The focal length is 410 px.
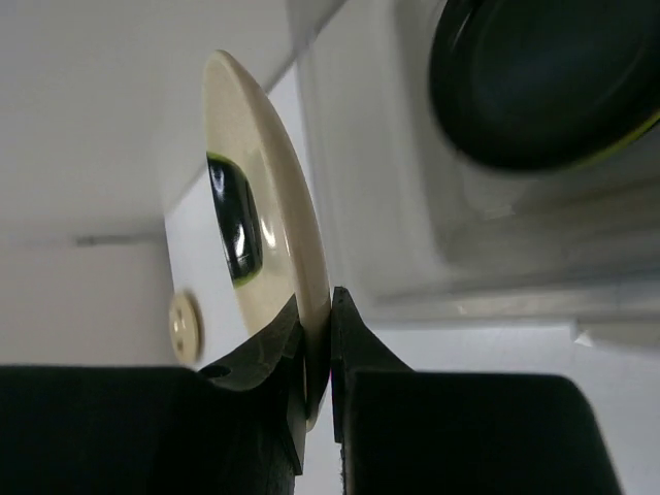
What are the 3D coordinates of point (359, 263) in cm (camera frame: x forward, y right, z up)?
(40.8, 2.0, -1.9)

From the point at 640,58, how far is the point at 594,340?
0.515 ft

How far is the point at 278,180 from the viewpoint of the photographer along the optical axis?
11.5 cm

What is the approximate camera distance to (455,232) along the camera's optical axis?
317 millimetres

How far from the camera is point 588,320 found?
24.5 centimetres

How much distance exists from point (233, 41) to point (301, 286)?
40.3 cm

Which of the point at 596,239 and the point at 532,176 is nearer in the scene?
the point at 596,239

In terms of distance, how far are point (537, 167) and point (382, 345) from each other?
0.17 metres

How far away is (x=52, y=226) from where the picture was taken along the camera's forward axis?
810mm

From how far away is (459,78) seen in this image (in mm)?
253

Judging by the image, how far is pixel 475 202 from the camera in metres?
0.30

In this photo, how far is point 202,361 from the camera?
0.77 m

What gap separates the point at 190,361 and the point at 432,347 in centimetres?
61.9

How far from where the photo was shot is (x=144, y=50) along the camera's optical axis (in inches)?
16.03

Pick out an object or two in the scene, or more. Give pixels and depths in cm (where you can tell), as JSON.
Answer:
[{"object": "cream plate", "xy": [270, 223]}, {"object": "bin", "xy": [413, 248], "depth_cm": 35.2}, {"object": "black plate", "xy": [547, 81], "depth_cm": 21.3}]

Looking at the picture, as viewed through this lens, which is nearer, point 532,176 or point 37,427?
point 37,427

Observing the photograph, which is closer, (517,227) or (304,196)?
(304,196)

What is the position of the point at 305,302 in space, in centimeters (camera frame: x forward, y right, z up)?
(11.0, -0.9, -1.6)
